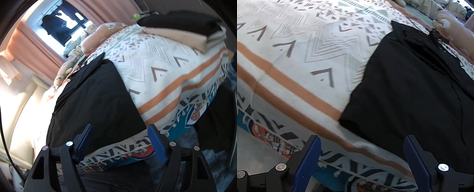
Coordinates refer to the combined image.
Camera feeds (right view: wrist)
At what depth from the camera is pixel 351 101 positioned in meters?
0.202

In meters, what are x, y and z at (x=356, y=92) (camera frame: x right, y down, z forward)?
(0.002, -0.005, 0.215)

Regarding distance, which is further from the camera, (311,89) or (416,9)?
(416,9)

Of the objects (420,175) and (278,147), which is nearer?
(420,175)

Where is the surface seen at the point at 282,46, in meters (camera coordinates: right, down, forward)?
(-0.115, -0.078, 0.209)

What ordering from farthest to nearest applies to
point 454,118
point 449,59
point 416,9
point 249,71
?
1. point 416,9
2. point 449,59
3. point 454,118
4. point 249,71

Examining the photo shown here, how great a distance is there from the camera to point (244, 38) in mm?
195

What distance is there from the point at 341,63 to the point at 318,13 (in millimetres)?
205

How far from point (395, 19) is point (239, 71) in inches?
26.88

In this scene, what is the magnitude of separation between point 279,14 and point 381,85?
308mm

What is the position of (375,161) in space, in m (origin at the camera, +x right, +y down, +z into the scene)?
(0.029, 0.098, 0.208)

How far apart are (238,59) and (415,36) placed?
59.6 cm

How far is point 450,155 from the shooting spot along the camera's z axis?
224mm

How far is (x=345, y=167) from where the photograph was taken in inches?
9.40

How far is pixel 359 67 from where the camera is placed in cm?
27.6

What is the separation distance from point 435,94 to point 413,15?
101.3 cm

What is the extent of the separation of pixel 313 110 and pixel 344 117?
4.0 centimetres

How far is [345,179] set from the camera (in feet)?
0.982

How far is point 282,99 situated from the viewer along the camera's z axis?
0.173 m

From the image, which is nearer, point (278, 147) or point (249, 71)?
point (249, 71)

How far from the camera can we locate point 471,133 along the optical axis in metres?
0.299

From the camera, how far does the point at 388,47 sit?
36.1 centimetres

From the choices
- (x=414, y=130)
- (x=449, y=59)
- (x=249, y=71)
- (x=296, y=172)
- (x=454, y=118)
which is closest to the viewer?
(x=296, y=172)
